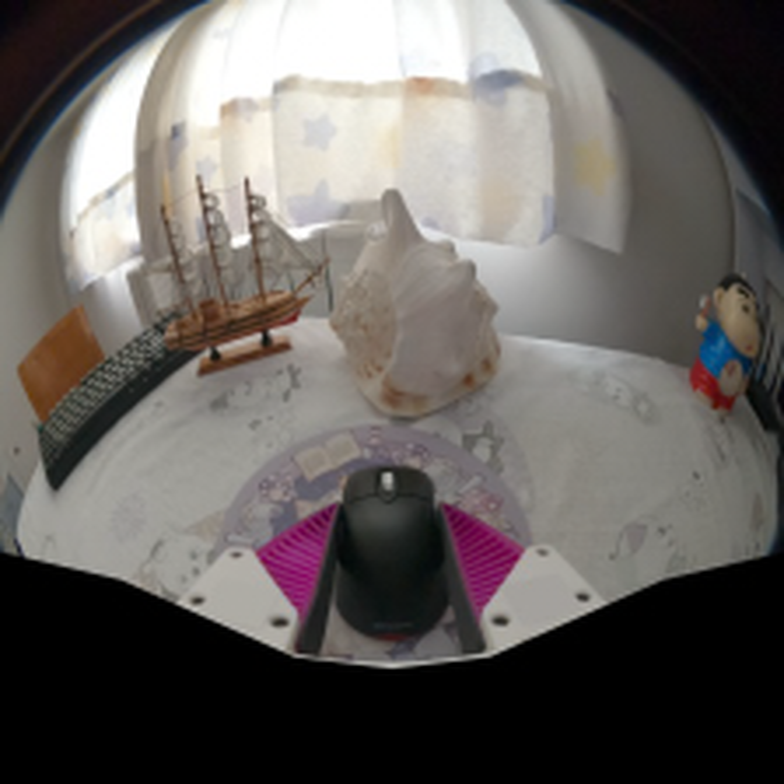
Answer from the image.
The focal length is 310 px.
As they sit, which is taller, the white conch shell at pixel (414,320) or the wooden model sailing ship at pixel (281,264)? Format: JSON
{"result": "wooden model sailing ship"}
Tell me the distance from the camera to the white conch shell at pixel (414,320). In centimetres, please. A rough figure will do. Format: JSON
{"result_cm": 25}
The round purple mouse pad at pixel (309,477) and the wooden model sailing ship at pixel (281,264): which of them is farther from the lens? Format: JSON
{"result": "wooden model sailing ship"}
